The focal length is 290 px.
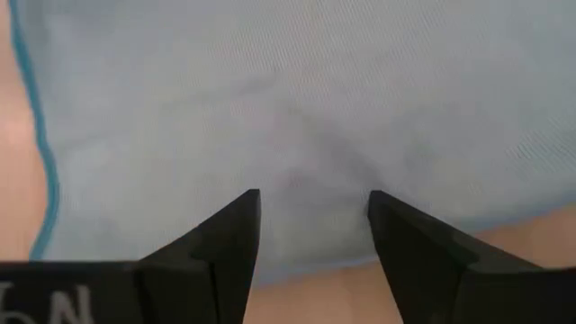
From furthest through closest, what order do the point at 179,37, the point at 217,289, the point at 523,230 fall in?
1. the point at 179,37
2. the point at 523,230
3. the point at 217,289

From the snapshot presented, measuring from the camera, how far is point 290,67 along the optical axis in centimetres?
12.3

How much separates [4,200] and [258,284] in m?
0.141

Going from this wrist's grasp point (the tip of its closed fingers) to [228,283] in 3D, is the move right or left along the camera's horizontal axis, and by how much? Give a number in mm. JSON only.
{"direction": "left", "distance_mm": 26}

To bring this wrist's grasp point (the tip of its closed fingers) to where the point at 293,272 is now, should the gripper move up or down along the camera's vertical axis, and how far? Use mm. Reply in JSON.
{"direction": "down", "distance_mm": 24}

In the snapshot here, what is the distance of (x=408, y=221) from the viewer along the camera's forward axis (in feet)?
0.258

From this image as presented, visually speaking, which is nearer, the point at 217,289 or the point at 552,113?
the point at 217,289

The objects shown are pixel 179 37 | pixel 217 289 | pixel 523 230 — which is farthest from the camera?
pixel 179 37

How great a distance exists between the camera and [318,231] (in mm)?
114

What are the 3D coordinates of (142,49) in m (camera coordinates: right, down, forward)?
(-0.071, -0.055, 0.140)

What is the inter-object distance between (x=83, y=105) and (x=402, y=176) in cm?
15.4

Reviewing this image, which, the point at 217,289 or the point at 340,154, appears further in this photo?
the point at 340,154

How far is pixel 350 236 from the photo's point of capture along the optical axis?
0.111m

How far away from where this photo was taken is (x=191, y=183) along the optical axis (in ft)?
0.417

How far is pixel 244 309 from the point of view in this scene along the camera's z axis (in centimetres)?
8.7

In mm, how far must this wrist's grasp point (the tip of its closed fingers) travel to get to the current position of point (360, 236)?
19

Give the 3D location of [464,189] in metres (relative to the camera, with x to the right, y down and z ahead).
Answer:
(0.063, 0.010, 0.104)

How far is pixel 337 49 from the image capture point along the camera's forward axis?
0.119 meters

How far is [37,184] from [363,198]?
0.523 ft

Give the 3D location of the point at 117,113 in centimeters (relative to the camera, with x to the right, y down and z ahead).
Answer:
(-8.3, -2.4, 13.9)

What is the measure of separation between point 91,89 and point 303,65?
108 mm

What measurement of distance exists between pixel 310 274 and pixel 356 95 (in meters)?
0.073

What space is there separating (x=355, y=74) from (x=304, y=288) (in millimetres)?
87

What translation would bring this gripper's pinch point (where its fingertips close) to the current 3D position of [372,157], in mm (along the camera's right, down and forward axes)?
(21, -20, 3)

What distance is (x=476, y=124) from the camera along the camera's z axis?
105mm

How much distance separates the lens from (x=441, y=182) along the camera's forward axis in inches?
4.17

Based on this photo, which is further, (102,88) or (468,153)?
(102,88)
